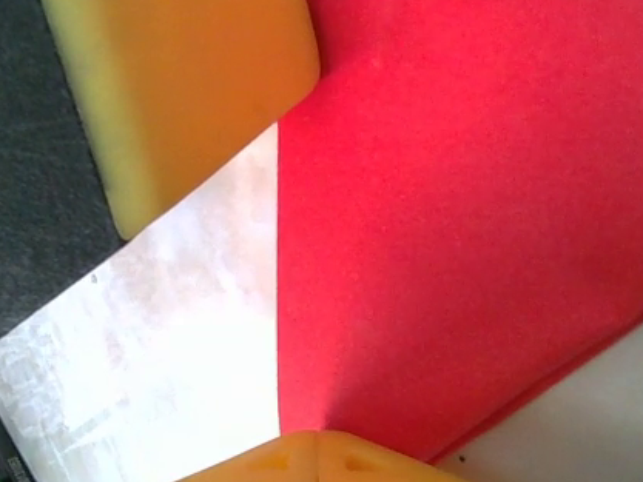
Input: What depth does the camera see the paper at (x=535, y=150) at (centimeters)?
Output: 6.6 centimeters
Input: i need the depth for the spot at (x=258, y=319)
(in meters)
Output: 0.118 meters
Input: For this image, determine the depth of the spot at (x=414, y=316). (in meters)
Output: 0.085 meters
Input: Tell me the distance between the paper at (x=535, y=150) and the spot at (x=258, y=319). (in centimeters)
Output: 6.8 centimeters
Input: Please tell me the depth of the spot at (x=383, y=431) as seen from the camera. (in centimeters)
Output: 9.4 centimeters
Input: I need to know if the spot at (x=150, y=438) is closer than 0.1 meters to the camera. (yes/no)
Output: no
